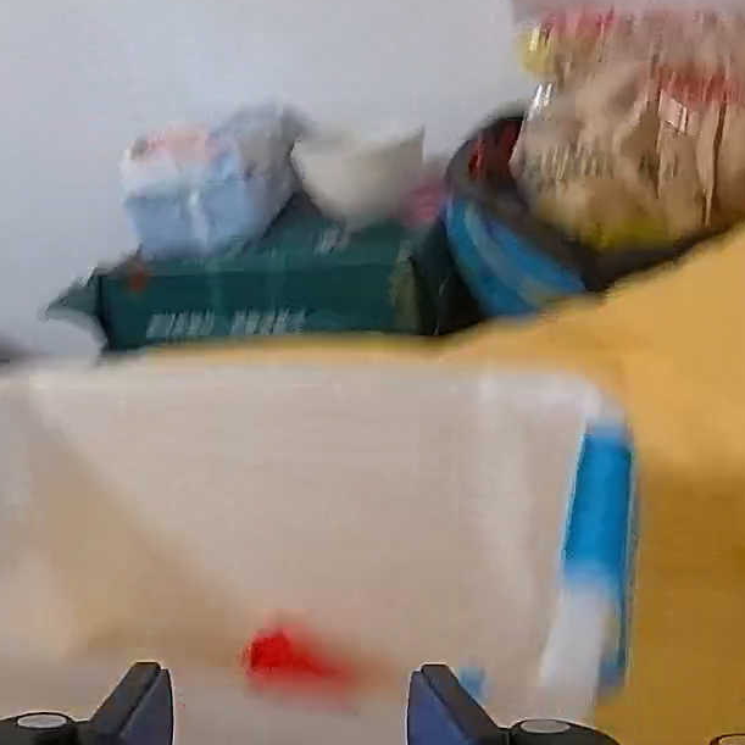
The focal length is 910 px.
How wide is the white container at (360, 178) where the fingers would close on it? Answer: 3.6 in wide.
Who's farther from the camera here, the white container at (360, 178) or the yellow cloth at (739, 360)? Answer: Looks like the white container.
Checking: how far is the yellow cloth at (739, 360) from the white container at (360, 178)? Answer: Looks like 12.7 in.
